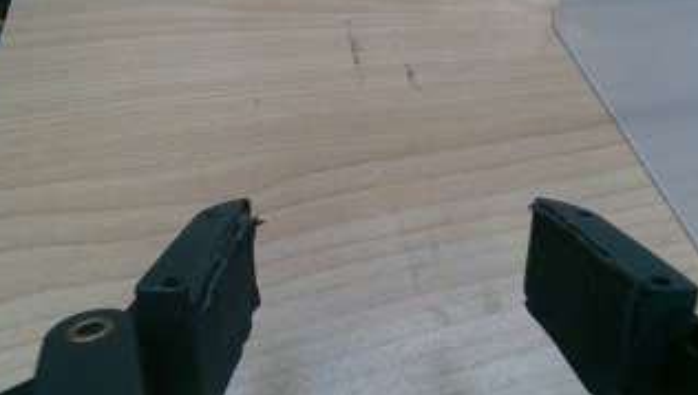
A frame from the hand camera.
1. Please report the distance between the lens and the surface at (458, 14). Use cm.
23.1 cm.
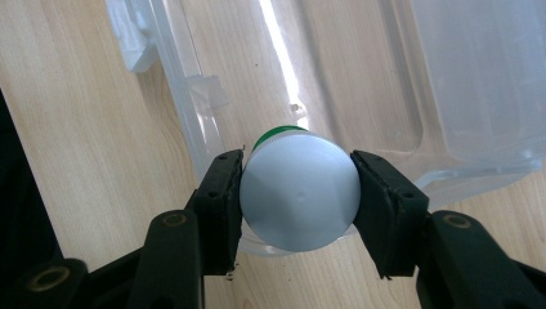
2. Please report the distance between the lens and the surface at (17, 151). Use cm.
27.7 cm.
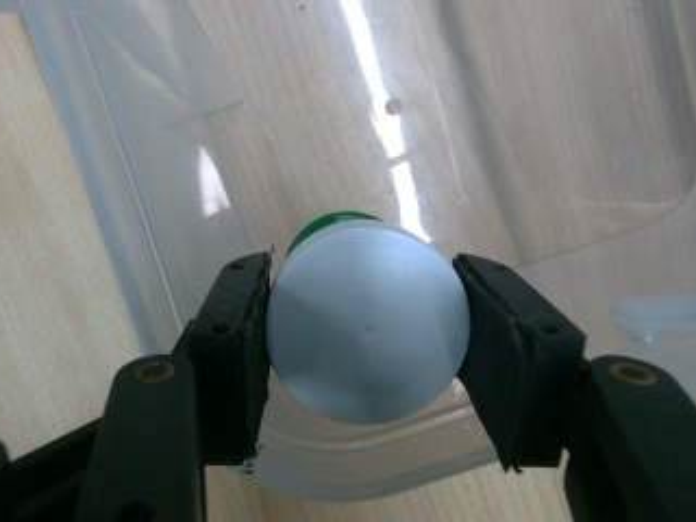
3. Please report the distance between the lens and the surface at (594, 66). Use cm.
18.2 cm.
